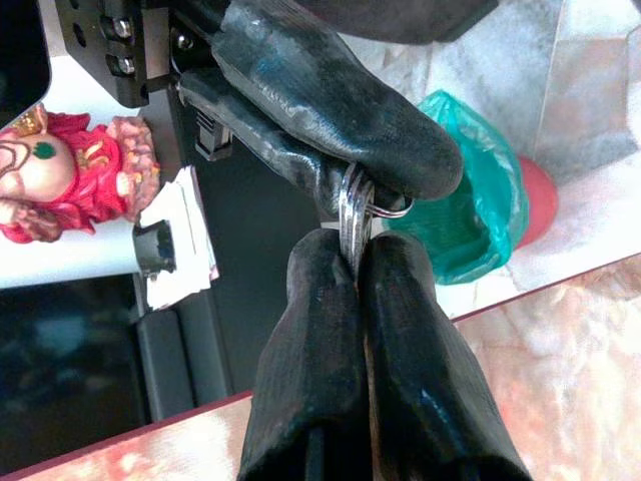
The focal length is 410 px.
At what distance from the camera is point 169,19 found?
0.110m

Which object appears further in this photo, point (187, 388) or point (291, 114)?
point (187, 388)

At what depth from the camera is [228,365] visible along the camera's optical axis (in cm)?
76.4

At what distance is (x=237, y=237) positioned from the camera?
839 mm

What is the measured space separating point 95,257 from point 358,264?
1107 millimetres

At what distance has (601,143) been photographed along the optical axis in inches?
28.68

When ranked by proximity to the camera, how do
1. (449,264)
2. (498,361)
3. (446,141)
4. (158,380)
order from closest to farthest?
(446,141) → (498,361) → (449,264) → (158,380)

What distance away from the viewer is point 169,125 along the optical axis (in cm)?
86.5

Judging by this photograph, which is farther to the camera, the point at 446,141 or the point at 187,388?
the point at 187,388

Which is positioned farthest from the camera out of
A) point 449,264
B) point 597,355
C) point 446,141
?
point 449,264

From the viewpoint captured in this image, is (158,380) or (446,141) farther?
(158,380)

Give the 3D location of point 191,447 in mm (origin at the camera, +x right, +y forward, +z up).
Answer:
(-51, 150, -77)

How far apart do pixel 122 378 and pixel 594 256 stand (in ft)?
3.311

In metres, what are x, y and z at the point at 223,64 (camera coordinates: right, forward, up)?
(-0.025, 0.097, 0.044)

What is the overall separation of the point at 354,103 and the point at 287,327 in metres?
0.048

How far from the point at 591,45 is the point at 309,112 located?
34.50 inches

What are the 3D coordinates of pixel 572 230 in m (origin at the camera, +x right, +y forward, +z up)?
(0.481, 0.779, 0.027)

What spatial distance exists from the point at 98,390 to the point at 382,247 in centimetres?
97.1

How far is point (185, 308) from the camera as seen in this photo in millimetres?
858

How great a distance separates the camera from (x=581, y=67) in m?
0.742

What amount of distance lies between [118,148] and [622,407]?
1.025 meters

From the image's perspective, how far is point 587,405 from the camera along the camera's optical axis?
292 millimetres

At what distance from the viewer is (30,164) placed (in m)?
0.841
